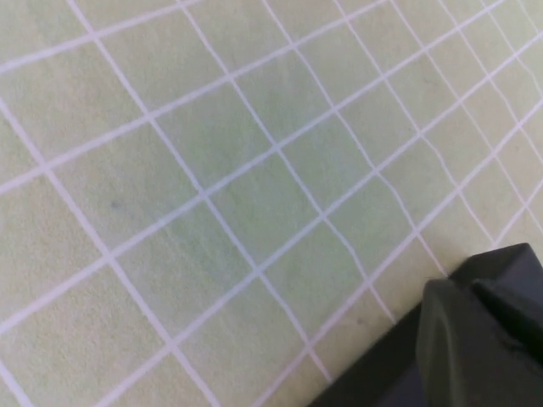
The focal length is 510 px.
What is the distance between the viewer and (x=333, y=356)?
0.728 feet

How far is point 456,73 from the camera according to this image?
32.7 centimetres

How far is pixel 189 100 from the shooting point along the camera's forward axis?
0.729 ft

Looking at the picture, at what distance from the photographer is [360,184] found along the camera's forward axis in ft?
0.85

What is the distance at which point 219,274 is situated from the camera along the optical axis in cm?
20.6

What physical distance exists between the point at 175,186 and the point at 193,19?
0.08 meters

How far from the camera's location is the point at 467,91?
0.33 meters

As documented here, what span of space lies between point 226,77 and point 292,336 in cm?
11.9

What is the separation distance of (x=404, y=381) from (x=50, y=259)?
0.14 meters

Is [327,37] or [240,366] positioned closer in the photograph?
[240,366]

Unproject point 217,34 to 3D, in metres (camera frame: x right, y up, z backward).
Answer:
(-0.023, 0.082, -0.239)

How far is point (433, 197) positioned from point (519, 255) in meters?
0.05

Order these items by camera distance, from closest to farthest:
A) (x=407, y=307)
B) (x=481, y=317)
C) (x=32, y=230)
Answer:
(x=481, y=317) → (x=32, y=230) → (x=407, y=307)

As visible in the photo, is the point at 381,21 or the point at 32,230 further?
the point at 381,21

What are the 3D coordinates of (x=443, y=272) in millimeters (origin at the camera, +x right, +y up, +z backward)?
(92, -33, -272)

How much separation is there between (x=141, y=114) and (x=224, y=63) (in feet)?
0.17

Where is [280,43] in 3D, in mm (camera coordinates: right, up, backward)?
(6, 84, -258)

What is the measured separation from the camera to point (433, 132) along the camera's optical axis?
299mm

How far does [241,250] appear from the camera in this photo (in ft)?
0.70

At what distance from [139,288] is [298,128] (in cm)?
11.0

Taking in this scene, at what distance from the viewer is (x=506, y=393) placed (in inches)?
2.75

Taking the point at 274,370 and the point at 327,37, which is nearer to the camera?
the point at 274,370

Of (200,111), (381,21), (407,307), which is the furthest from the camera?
(381,21)
